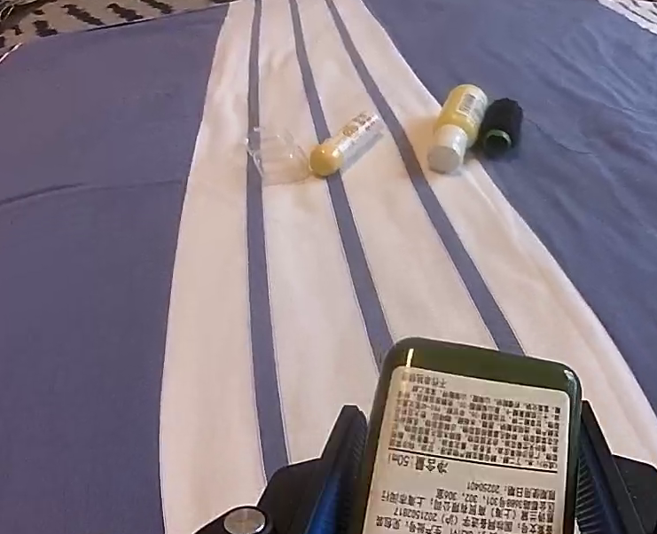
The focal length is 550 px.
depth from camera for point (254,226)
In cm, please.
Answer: roughly 32.2 cm
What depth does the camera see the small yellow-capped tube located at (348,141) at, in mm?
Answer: roughly 364 mm
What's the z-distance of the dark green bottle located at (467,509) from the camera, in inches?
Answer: roughly 3.3 in
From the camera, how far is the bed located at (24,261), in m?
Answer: roughly 0.317 m
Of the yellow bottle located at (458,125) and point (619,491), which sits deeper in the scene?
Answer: the yellow bottle located at (458,125)
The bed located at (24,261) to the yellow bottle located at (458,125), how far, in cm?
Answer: roughly 30.4 cm
